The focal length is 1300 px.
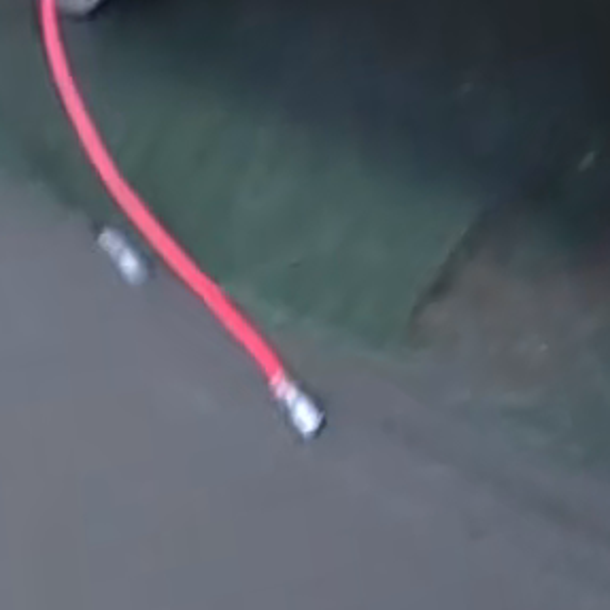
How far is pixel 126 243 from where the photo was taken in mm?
507

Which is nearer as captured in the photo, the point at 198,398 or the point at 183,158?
the point at 198,398

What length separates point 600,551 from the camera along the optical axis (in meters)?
0.45

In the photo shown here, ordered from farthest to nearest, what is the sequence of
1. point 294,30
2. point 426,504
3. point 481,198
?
point 294,30 → point 481,198 → point 426,504

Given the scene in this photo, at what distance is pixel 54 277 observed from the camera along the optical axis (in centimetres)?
50.1

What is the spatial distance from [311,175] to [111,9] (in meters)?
0.12

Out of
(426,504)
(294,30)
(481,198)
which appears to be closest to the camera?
(426,504)

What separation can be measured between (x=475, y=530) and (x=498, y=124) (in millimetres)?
184

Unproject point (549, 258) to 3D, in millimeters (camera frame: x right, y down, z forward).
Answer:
(96, -18, 507)

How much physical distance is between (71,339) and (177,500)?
2.87 inches

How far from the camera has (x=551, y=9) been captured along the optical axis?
1.909 ft

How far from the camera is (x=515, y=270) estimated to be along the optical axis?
504mm

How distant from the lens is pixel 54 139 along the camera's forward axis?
53.4 cm

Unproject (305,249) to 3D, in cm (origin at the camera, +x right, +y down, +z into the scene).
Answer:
(0.0, -2.2, 51.2)

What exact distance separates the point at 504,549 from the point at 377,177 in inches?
6.53

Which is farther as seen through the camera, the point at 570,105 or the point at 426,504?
the point at 570,105

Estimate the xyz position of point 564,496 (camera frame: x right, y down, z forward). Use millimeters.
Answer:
(90, 66, 452)

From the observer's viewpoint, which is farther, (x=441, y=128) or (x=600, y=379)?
(x=441, y=128)

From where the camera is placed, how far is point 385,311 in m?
0.49

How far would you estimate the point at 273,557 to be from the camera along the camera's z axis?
453 millimetres

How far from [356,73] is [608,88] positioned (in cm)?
11.2

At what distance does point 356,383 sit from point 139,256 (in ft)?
0.32

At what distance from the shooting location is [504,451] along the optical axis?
459 millimetres
